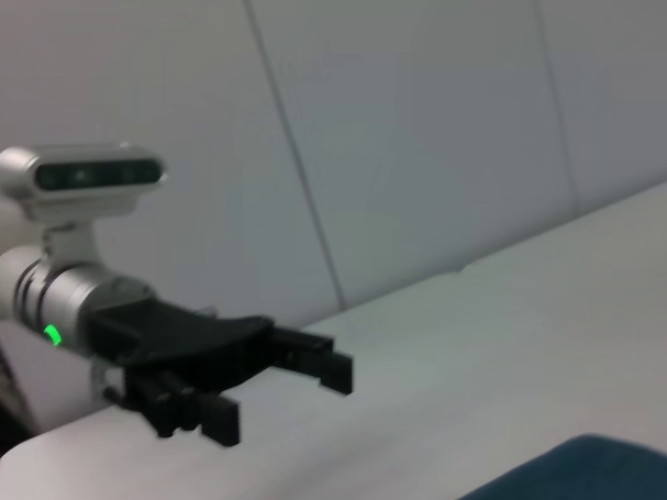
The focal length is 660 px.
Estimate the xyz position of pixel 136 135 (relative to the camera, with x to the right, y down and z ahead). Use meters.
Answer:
(-0.229, -0.134, 0.782)

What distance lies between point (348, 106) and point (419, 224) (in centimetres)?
19.0

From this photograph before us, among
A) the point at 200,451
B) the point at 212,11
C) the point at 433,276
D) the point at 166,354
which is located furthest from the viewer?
the point at 433,276

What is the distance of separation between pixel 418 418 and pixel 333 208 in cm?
36.7

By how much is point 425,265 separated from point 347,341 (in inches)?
7.98

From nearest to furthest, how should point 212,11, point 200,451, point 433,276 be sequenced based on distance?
1. point 200,451
2. point 212,11
3. point 433,276

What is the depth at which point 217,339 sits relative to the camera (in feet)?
1.21

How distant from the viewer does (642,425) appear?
0.47m

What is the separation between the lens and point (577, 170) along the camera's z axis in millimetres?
976

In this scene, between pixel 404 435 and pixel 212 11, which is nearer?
pixel 404 435

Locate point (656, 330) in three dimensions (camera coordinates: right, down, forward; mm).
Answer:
(288, 72, 599)

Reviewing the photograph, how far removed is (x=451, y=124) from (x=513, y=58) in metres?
0.12

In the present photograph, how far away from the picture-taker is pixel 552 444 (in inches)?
19.04

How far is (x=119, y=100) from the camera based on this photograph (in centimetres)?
76.9

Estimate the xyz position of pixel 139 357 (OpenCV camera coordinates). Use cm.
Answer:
(-10.2, 5.6, 35.1)

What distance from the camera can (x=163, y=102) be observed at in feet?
2.57

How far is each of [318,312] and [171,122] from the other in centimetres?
30.8

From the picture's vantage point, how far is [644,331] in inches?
23.76

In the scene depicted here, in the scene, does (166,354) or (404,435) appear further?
(404,435)

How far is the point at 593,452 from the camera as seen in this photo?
453 millimetres

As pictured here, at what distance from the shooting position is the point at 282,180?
847 millimetres

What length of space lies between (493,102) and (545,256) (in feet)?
0.73
